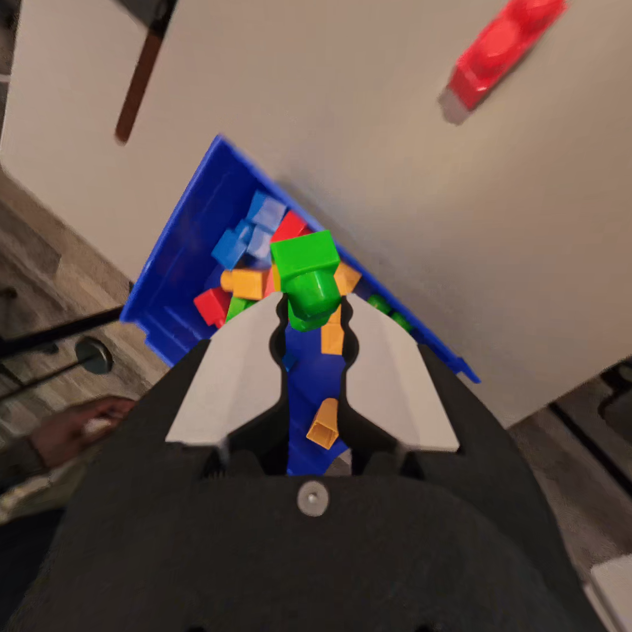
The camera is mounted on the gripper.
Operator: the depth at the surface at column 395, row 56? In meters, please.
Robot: 0.239 m.
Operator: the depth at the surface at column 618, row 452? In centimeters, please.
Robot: 101.1 cm.
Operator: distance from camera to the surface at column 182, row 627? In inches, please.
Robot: 1.4 in.
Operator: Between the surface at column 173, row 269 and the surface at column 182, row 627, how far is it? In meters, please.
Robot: 0.292 m.
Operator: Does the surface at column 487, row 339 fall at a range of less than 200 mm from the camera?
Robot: No.
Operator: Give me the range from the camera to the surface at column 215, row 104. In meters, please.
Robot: 0.288 m.
